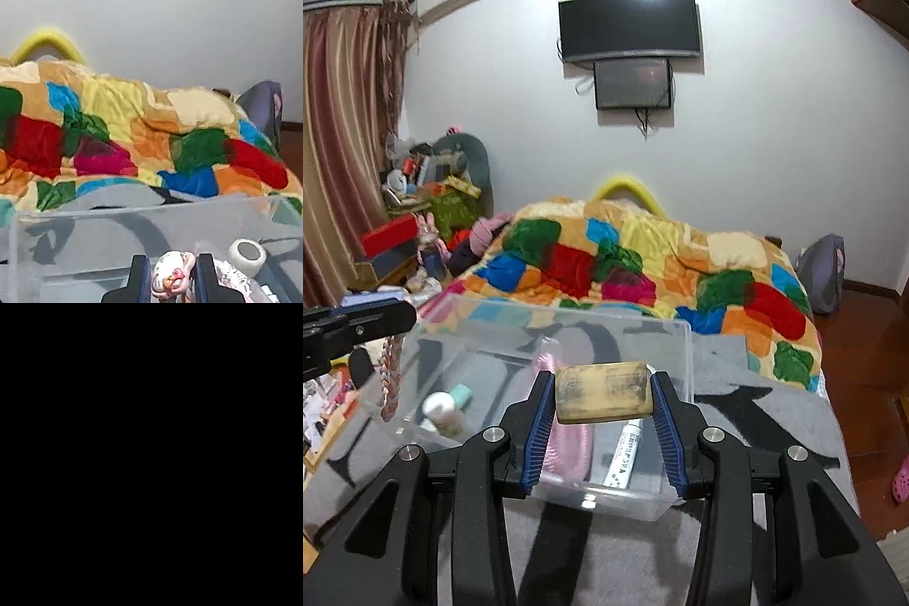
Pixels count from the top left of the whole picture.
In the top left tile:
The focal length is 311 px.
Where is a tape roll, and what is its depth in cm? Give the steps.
Pixel: (245, 252)
Edges: (231, 243), (262, 267)
Size in the image = √((262 − 231)² + (267 − 243)²) = 39 px
Actual size ≈ 3.9 cm
Distance from the camera = focal length × actual size ÷ size in the image = 311 × 3.9 ÷ 39 = 31.1 cm
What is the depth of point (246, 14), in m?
1.575
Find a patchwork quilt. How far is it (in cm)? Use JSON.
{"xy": [84, 143], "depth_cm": 69.0}
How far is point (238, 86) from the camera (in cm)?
189.1
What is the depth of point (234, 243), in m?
0.303
